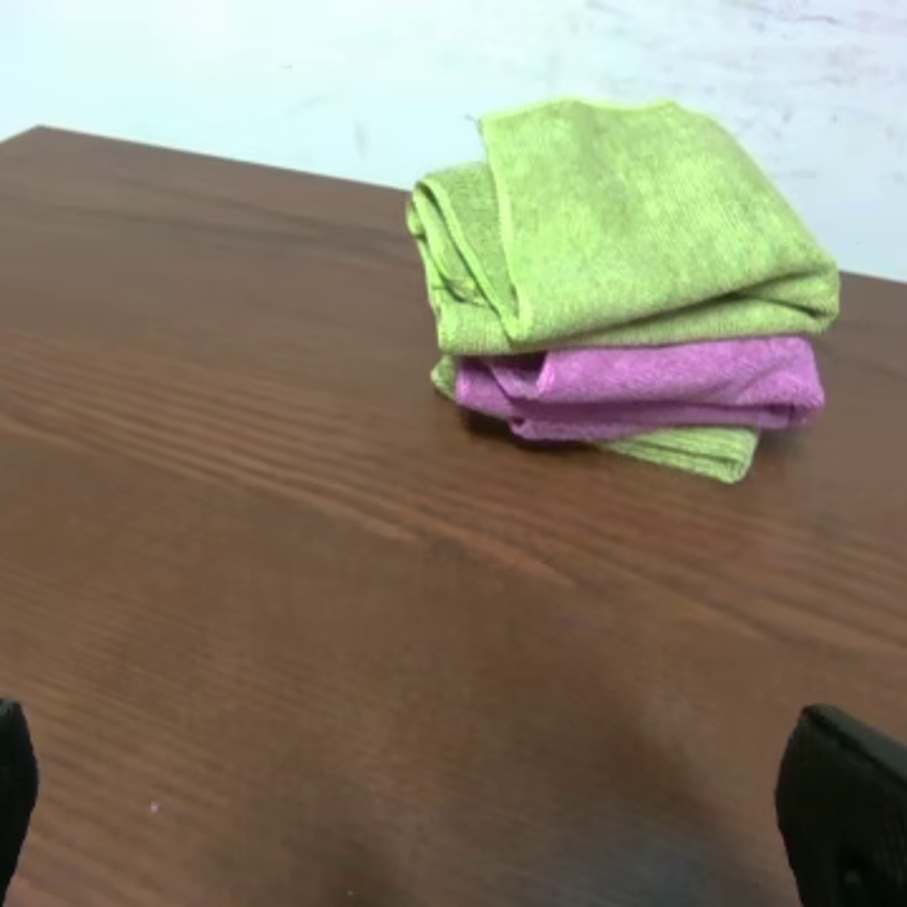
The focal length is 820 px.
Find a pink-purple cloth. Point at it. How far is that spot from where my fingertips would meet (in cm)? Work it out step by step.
Where the fingertips would meet: pixel (391, 745), depth ≈ 9.5 cm
Pink-purple cloth: pixel (590, 391), depth ≈ 32.3 cm
Forward = object depth - fingertip depth = 32.3 - 9.5 = 22.8 cm
Right of the fingertips ≈ 7.6 cm
Down from the fingertips ≈ -5.9 cm
Distance = √(forward² + right² + down²) = √(22.8² + 7.6² + (-5.9)²) = 24.7 cm
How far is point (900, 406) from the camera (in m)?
0.43
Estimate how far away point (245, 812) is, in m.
0.24
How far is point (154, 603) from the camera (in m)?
0.30
